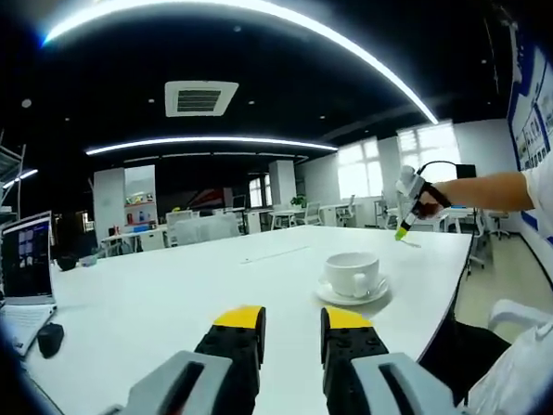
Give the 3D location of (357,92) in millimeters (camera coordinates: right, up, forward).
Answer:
(1307, 1941, 2646)

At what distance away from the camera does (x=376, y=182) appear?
16.569 feet

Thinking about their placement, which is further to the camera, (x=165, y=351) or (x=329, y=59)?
(x=329, y=59)

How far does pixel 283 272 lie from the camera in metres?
0.514

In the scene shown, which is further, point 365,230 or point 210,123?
point 210,123

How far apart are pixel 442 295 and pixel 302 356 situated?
27.2 cm

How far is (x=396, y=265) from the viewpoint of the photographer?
42.6 centimetres

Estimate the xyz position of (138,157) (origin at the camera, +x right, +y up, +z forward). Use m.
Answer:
(-3.716, 1.400, 4.194)

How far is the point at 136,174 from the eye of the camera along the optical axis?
134.38 inches

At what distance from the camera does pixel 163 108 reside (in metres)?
2.365

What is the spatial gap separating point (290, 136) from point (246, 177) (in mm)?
2122

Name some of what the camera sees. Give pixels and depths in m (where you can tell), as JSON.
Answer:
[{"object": "white saucer", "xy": [328, 294], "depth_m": 0.328}, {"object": "dark mouse", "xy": [50, 338]}, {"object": "white cup", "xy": [352, 272], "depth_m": 0.285}, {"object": "open laptop", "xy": [27, 257]}, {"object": "white table", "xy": [161, 294], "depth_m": 0.391}]

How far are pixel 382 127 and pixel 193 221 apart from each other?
484.2cm

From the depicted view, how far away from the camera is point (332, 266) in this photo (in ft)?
1.016

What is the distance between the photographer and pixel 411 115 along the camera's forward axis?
328.1 centimetres

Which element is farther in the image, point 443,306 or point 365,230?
point 365,230

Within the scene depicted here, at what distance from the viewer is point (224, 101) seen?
2452mm

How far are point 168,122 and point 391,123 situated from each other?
4.765 m
